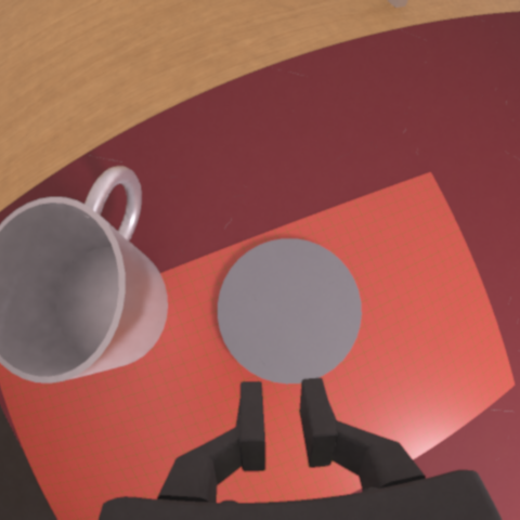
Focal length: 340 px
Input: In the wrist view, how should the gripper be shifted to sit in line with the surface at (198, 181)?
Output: 4.9 cm left, then 5.8 cm up
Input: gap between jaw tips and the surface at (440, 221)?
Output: 21.4 cm
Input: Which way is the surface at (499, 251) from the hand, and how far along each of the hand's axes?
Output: 21.6 cm right, then 0.9 cm up, then 13.8 cm forward
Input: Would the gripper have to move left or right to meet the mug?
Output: Left
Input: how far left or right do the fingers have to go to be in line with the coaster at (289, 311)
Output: 1.6 cm right
